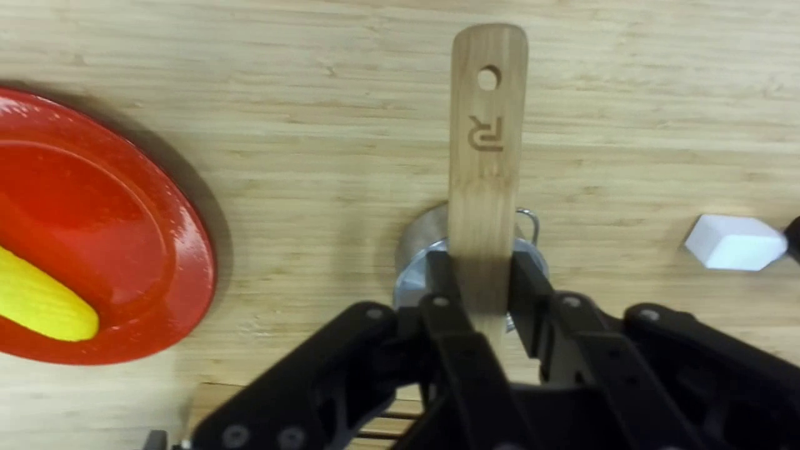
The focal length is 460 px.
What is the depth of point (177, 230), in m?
0.359
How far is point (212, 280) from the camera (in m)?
0.384
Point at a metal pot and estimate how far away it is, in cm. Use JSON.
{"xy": [423, 238], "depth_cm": 35.8}
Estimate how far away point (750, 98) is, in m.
0.344
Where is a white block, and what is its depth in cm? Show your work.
Position in the image: (734, 242)
Edges: (734, 269), (737, 217)
Size in pixels = sqrt((737 - 734)^2 + (269 - 217)^2) = 52 px
Actual size: about 4.6 cm
Distance = focal length * actual size / size in pixels = 460 * 4.6 / 52 = 40.7 cm
